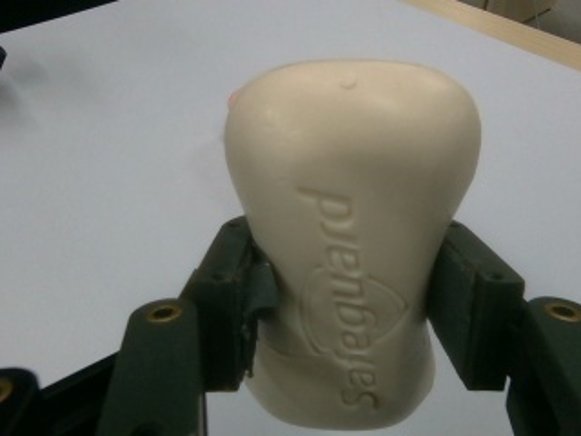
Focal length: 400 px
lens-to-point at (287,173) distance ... 7.5 centimeters
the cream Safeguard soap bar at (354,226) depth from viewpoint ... 7.6 centimeters
